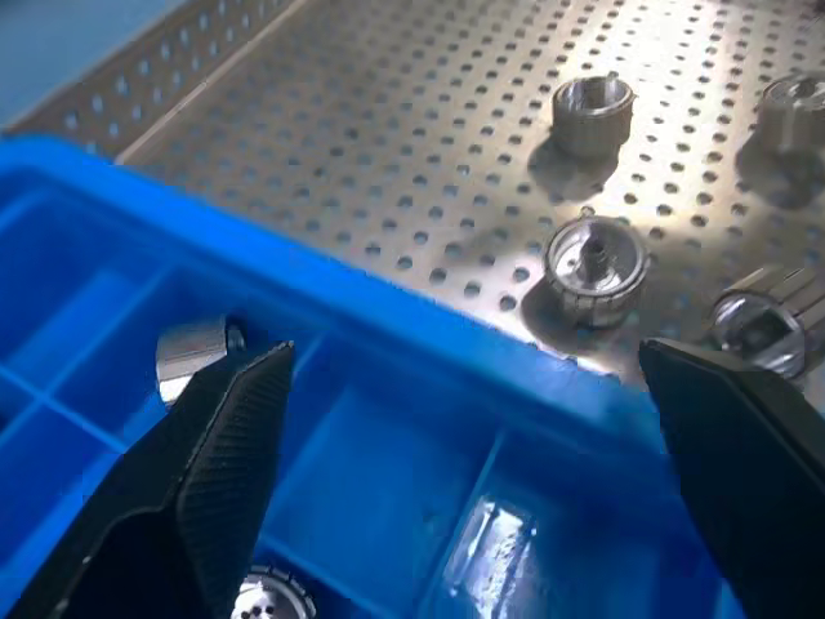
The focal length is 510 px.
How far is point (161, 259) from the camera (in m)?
0.157
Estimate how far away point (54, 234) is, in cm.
17.3
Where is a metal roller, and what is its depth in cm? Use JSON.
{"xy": [591, 106], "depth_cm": 24.4}
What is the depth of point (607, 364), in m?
0.185
